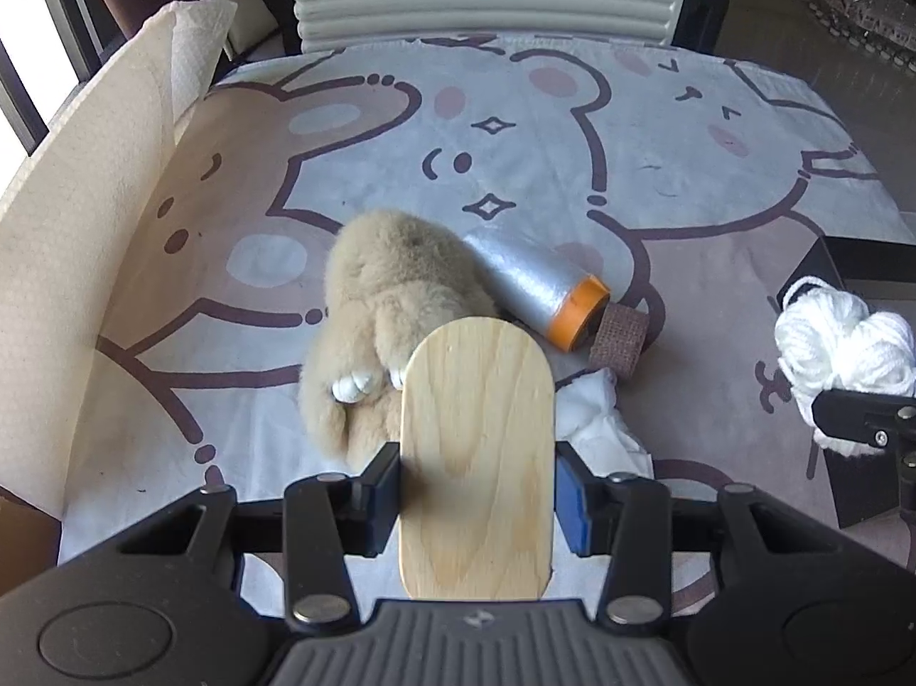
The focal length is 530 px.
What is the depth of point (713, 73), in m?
0.498
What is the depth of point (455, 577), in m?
0.135
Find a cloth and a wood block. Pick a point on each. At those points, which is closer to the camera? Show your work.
Cloth: pixel (657, 155), depth ≈ 42.2 cm
Wood block: pixel (477, 453), depth ≈ 14.0 cm
Depths: 14.0 < 42.2
Closer to the camera: wood block
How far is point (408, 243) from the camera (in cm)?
26.9
